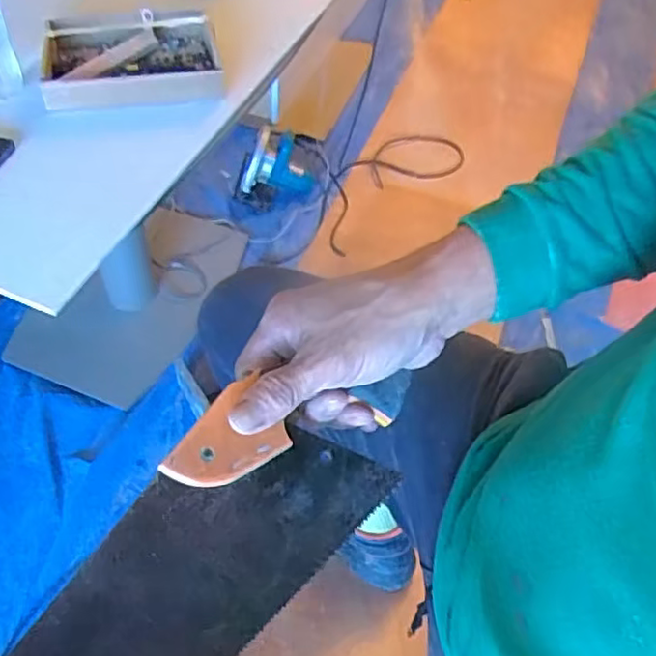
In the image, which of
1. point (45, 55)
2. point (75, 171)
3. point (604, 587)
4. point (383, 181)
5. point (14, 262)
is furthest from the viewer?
point (383, 181)

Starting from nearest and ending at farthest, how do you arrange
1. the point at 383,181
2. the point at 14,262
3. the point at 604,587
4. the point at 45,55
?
the point at 604,587 < the point at 14,262 < the point at 45,55 < the point at 383,181

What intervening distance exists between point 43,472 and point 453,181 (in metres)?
1.594

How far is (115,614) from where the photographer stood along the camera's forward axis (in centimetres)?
29.5

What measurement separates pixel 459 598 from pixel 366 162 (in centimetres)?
195.9

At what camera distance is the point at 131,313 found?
1843 mm

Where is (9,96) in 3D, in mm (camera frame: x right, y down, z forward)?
(-521, -371, 1079)

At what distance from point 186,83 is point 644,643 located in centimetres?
103.8

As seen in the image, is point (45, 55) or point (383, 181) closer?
point (45, 55)

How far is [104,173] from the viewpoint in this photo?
100.8 centimetres

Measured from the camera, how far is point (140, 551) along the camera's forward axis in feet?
1.032

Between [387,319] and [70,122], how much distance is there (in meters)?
0.857

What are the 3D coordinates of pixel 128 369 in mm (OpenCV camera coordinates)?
(-608, 130, 1930)

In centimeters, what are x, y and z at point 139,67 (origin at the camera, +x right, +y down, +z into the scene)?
(-32.6, -43.9, 115.8)

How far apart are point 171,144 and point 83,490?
2.762 ft

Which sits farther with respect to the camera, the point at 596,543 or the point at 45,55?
the point at 45,55

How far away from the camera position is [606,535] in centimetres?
28.9

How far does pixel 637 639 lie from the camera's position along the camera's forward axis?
0.872 feet

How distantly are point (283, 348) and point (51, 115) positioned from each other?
2.731 feet

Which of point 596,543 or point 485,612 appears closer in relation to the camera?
point 596,543

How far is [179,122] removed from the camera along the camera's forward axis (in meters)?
1.089

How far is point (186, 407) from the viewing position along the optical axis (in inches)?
64.32

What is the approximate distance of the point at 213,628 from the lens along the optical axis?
1.023 feet
